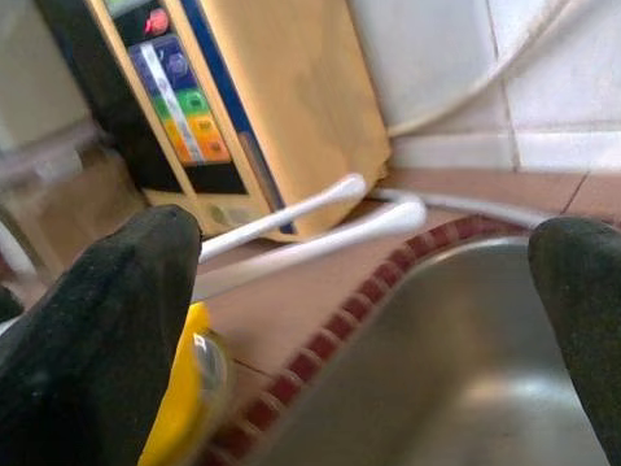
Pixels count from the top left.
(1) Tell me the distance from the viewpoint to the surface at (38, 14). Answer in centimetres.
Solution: Maybe 46.8 cm.
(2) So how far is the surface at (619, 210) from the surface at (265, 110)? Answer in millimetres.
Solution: It comes to 255 mm.
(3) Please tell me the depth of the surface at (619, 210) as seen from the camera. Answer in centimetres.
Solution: 34.8 cm or so.
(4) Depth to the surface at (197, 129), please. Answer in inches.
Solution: Its depth is about 16.0 in.
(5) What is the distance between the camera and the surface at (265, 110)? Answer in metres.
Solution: Somewhere near 0.364 m.
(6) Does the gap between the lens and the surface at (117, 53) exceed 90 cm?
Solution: no
